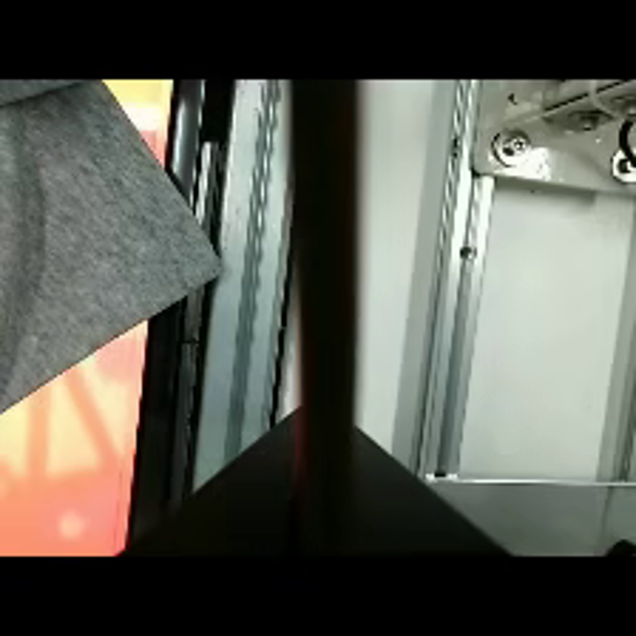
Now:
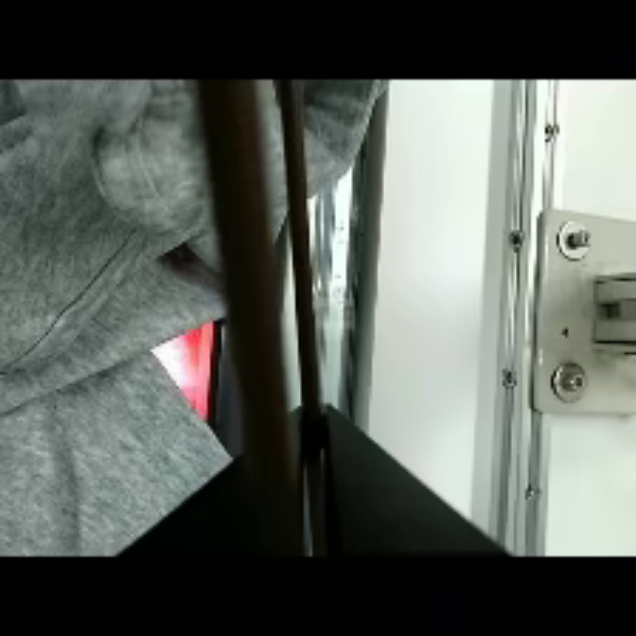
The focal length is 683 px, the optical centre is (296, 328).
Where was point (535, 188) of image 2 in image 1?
out of view
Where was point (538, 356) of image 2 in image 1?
[480, 119]
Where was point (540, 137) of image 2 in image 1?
out of view
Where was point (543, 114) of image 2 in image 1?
out of view
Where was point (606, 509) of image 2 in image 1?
[556, 288]
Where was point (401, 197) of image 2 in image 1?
out of view
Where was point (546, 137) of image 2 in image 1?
out of view
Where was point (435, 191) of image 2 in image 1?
out of view
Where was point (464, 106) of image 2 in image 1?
out of view
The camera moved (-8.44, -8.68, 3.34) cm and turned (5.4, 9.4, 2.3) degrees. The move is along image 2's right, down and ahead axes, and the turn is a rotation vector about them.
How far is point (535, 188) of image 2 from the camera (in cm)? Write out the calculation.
Match in image 1: out of view, so can't triangulate
Estimated depth ≈ 33.8 cm
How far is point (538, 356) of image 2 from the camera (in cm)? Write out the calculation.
Match in image 1: (480, 119)
Lens distortion: small
Without the rotation = (480, 119) rotated by (-5.4, -9.4, -2.3) degrees = (354, 188)
Parallax in x = 354 − 538 = -184 px
Pixels from centre = 354 − 296 = 58 px
Depth = (focal length × move right − pixels from centre × move ahead) / parallax = (683 × (-8.44) − 58 × 3.34) / (-184) = (-5764.52 − 193.72) / (-184) = -5958.24 / (-184) = 32.4 cm
